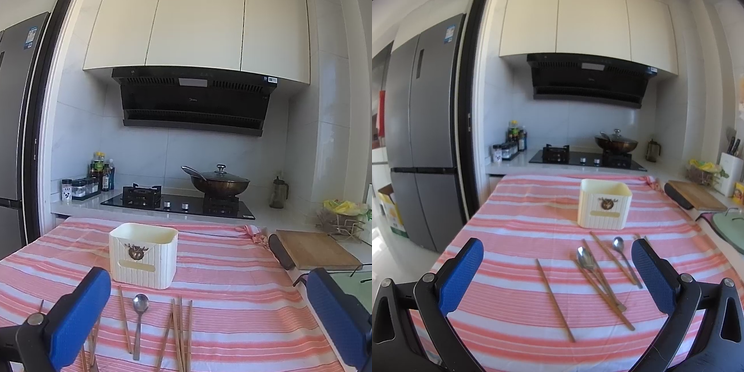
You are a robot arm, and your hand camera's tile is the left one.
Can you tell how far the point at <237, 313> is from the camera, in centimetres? ~45.7 centimetres
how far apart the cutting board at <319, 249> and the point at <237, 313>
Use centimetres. ~37.2 centimetres
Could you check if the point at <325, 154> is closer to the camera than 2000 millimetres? yes
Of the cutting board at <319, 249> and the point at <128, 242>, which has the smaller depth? the point at <128, 242>
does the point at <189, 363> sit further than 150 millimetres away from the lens yes
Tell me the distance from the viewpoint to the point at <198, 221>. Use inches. ~39.2 inches
